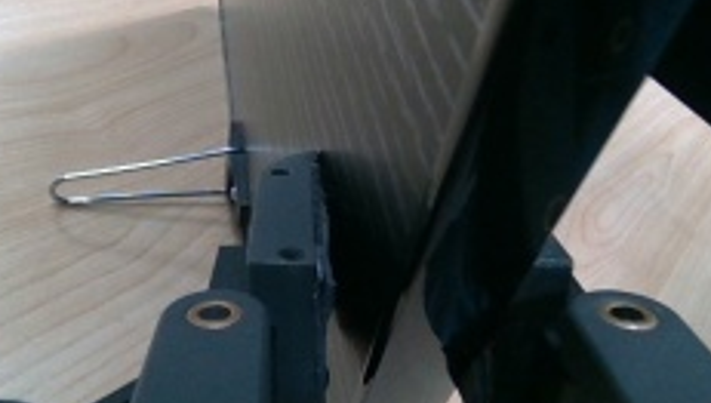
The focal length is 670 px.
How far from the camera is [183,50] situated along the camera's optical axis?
33.2 centimetres

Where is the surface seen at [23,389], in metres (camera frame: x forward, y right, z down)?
(0.194, -0.100, 0.057)

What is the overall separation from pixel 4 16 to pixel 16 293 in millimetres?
146

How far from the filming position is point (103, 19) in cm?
32.0

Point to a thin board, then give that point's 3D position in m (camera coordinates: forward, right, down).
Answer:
(352, 35), at (0.095, -0.001, -0.024)

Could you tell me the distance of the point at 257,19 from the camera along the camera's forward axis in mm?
218

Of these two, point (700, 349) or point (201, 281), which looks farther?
point (201, 281)

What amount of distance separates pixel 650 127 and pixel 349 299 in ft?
1.599

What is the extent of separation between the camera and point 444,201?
0.221 feet

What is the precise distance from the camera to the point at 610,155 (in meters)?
0.463

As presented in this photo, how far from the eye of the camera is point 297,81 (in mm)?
158

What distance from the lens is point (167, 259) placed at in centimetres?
24.8

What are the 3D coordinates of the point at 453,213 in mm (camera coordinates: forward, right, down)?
(68, 10, 1)

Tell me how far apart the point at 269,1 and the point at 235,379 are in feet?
0.504

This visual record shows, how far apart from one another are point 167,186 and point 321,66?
16.8cm

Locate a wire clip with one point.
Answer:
[136, 186]

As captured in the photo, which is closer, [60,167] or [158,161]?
[60,167]

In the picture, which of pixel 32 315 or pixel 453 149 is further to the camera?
pixel 32 315

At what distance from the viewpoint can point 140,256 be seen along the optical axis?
24.3 cm
